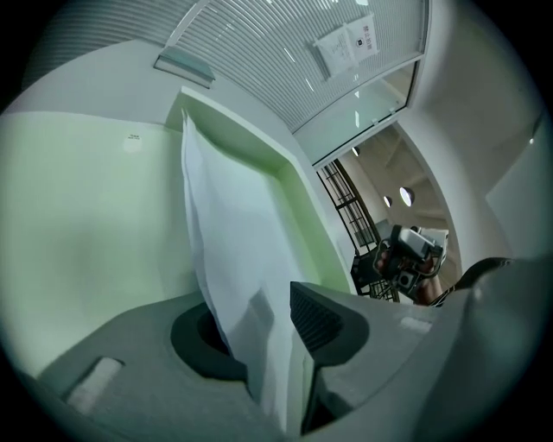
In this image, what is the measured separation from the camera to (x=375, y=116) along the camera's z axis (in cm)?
118.9

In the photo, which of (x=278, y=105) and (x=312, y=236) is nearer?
(x=312, y=236)

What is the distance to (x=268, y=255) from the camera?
0.154 metres

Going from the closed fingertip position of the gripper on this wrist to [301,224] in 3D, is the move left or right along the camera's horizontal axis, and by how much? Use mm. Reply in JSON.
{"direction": "right", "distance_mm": 35}

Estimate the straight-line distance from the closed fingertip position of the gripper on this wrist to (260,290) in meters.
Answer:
0.033

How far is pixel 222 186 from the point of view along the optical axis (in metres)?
0.148

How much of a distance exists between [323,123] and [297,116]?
14.50 inches

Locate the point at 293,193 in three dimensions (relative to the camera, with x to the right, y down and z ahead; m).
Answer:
(0.030, -0.045, 0.222)

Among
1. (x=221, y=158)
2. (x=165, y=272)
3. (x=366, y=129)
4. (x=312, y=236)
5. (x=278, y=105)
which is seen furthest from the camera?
(x=366, y=129)

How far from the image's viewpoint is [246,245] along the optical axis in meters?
0.137

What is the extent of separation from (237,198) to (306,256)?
14.0cm

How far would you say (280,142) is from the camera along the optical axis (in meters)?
0.480

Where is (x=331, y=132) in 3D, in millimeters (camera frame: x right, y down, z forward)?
(635, -1007, 1269)

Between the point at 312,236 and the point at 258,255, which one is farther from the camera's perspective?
the point at 312,236

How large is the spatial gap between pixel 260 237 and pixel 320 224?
91 millimetres

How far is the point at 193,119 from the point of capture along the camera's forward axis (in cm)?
11.8

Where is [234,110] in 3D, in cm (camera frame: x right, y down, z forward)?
(-12.4, -33.1, 31.4)

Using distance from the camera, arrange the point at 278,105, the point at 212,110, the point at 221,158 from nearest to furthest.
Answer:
the point at 212,110 → the point at 221,158 → the point at 278,105

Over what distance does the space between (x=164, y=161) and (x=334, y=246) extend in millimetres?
237

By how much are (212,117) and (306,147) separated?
4.974 ft

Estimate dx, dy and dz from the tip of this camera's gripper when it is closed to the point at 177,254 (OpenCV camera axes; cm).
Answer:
(-8.8, -2.5, -2.0)

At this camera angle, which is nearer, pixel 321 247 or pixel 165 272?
pixel 165 272

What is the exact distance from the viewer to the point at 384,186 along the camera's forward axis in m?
4.197

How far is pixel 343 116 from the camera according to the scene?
1.062m

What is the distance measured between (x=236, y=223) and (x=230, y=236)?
0.066 feet

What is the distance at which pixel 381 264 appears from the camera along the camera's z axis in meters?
0.194

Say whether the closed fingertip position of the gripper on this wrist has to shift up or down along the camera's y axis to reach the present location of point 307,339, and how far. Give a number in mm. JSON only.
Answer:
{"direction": "down", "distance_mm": 39}
